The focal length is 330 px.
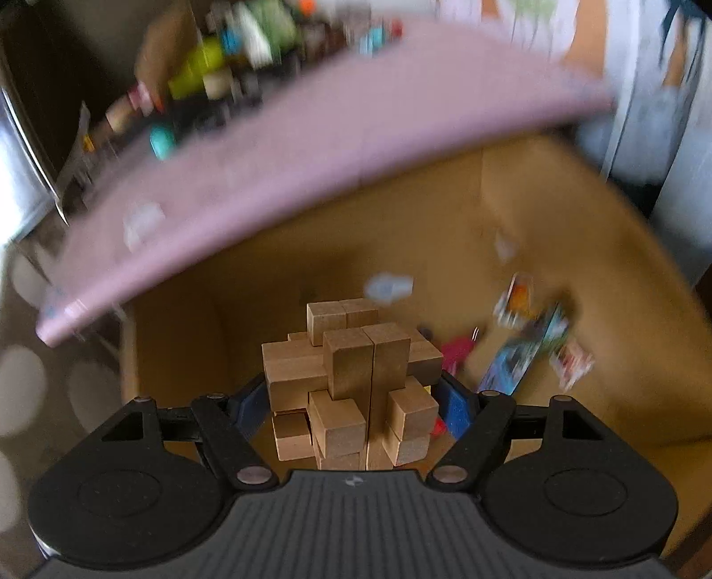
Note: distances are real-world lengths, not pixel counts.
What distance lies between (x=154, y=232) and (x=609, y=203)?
28.1 centimetres

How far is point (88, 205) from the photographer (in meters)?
0.226

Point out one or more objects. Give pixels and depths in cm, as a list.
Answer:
- pink tabletop (312, 147): 16.9 cm
- open drawer (392, 223): 34.6 cm
- wooden interlocking block puzzle (352, 379): 10.6 cm
- blue card pack (521, 356): 22.1 cm

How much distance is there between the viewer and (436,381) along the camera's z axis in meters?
0.128

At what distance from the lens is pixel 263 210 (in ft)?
0.532

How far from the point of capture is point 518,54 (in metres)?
0.200

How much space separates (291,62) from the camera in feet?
0.752

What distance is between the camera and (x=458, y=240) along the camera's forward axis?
1.099 ft

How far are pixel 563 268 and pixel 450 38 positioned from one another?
0.238 meters

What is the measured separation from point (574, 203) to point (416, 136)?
0.436ft

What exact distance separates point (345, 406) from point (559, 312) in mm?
207

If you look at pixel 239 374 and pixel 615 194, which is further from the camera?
pixel 239 374

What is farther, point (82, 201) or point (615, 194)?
point (82, 201)

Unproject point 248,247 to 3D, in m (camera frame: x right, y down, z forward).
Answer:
(-0.102, -0.049, 0.315)

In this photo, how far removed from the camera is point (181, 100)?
209mm

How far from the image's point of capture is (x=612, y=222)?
0.544ft

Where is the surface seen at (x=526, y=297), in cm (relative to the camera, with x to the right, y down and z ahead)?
(16.4, 0.0, 28.5)
